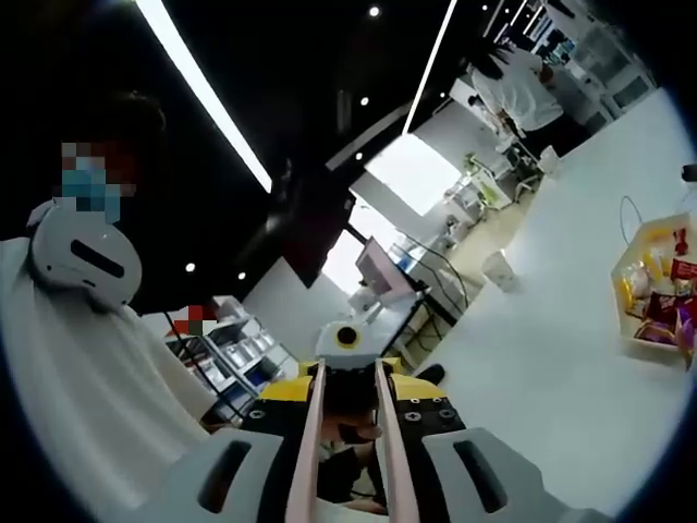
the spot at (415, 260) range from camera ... 2.18 metres
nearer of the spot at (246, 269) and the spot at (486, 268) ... the spot at (486, 268)
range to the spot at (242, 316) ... 3.01 metres
